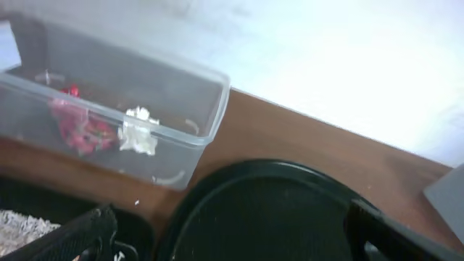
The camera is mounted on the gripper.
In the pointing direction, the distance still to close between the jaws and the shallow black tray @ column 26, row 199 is 4 inches.
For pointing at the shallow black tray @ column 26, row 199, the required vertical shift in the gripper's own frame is down.
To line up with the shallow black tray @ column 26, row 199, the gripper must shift left.
